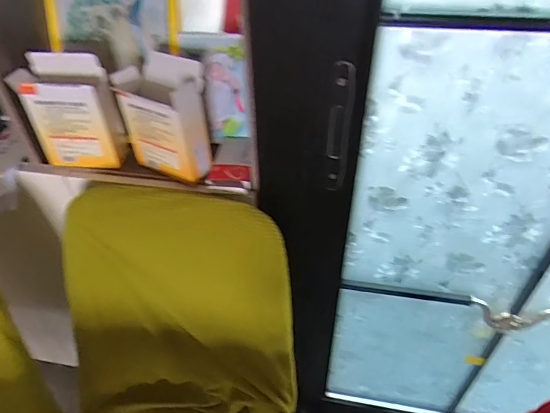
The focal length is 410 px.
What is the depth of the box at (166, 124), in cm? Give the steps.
Edges: (161, 52), (161, 172)
Physical size ~ 19.6 cm
Size in the image = 172 - 52 = 120 px
Distance = focal length * physical size / size in the image = 410 * 19.6 / 120 = 67.0 cm
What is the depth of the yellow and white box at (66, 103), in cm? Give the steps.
Edges: (41, 51), (104, 168)
Physical size ~ 22.3 cm
Size in the image = sqrt((104 - 41)**2 + (168 - 51)**2) = 133 px
Distance = focal length * physical size / size in the image = 410 * 22.3 / 133 = 68.7 cm
